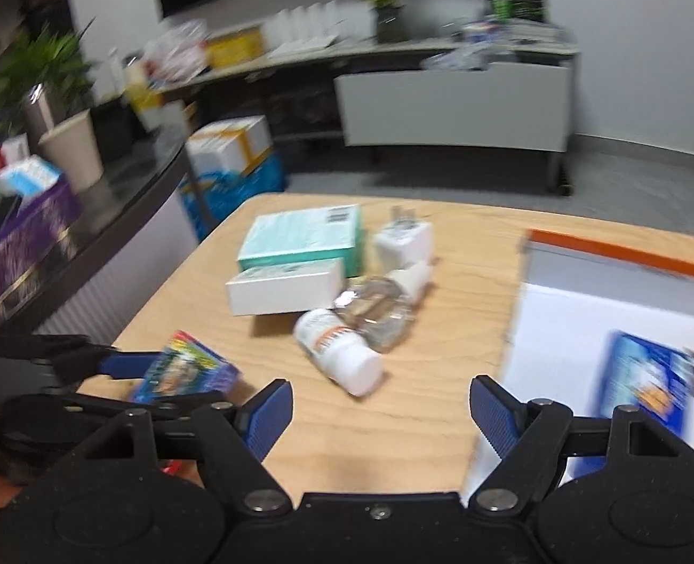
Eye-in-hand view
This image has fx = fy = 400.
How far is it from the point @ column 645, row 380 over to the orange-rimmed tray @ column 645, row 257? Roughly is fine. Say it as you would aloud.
eleven centimetres
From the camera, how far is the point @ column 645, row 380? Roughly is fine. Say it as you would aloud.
seventeen centimetres
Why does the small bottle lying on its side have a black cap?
Its cap is white, not black.
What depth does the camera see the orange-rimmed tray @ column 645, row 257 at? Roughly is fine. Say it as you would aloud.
twenty-three centimetres
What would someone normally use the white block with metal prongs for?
Plugging into an outlet to charge devices.
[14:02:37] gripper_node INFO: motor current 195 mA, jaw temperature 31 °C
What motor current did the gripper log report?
The log reported a motor current of 195 mA.
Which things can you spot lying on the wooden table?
Two boxes, two bottles, a plug adapter, a tray and colourful packets.
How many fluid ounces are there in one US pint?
There are 16 US fluid ounces in one US pint.
